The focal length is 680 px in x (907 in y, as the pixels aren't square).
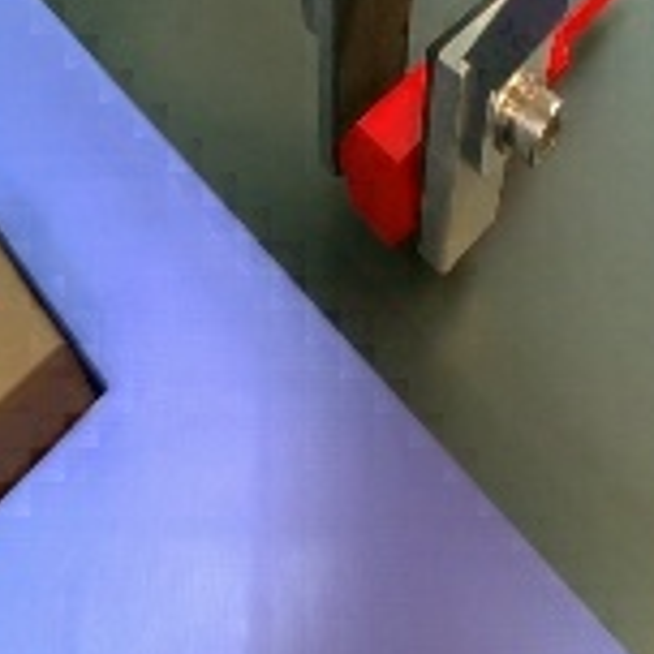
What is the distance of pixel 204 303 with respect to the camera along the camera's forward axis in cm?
8.5

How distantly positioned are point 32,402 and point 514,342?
0.102 m

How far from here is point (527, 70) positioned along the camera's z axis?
0.118 metres

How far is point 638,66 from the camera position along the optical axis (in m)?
0.179

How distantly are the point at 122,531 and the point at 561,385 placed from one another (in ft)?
0.321

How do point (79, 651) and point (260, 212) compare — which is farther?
point (260, 212)

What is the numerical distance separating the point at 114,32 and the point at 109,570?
0.146m

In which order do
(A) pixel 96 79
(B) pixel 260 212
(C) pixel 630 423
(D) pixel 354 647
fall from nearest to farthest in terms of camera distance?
(D) pixel 354 647 < (A) pixel 96 79 < (C) pixel 630 423 < (B) pixel 260 212

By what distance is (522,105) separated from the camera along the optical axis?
0.383 feet

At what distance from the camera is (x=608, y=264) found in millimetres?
152

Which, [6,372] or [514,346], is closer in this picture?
[6,372]

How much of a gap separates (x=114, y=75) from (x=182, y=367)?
0.393 feet

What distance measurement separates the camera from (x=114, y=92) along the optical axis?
101mm

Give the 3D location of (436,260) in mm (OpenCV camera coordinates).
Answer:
(24, -11, 145)

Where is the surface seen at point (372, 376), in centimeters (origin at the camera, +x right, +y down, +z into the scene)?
(0.6, 0.4, 8.1)

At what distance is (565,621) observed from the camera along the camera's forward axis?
68 millimetres

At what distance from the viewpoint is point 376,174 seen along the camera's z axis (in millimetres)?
147

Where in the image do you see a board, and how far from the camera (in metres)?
(212, 578), 0.071 metres
